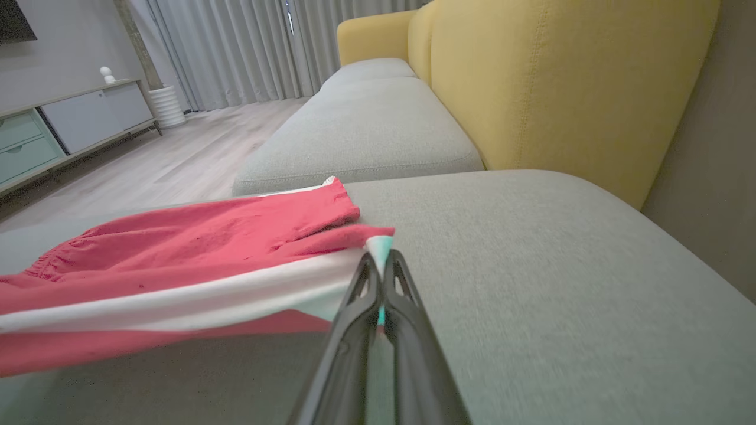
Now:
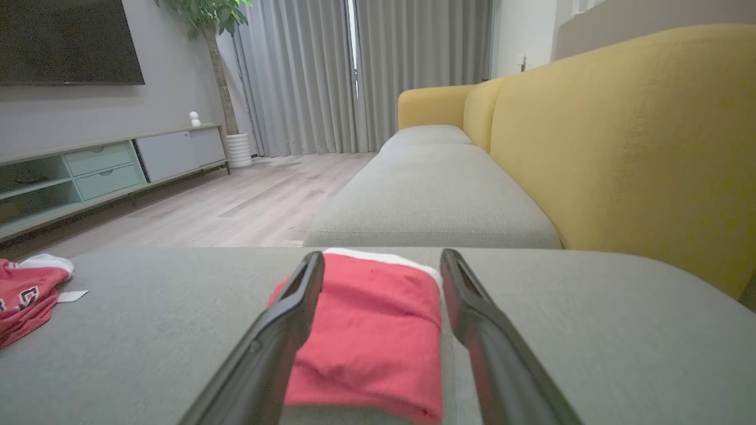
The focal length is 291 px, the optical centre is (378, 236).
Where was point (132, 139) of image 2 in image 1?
[36, 107]
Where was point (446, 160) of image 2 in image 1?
[381, 94]
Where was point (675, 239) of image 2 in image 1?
[582, 151]
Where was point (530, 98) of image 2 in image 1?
[458, 19]
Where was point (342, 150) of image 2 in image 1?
[285, 96]
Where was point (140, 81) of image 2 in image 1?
[30, 36]
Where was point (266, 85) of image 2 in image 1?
[186, 27]
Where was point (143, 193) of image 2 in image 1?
[65, 168]
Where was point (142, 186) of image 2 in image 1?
[61, 159]
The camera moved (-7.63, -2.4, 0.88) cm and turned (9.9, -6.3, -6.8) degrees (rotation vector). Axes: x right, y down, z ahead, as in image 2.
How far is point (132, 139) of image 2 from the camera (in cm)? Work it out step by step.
Match in image 1: (36, 107)
Lens distortion: too large to triangulate
Depth by eye ≈ 196.2 cm
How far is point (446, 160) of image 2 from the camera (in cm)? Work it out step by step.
Match in image 1: (381, 94)
Lens distortion: small
Without the rotation = (381, 94) rotated by (-9.9, 6.3, 6.8) degrees = (425, 154)
Shift in x = 425 − 446 = -21 px
Pixels from centre = 425 − 378 = 47 px
Depth = (focal length × move right − pixels from centre × move ahead) / shift = (291 × (-7.63) − 47 × 0.88) / (-21) = (-2220.33 − 41.36) / (-21) = -2261.69 / (-21) = 107.7 cm
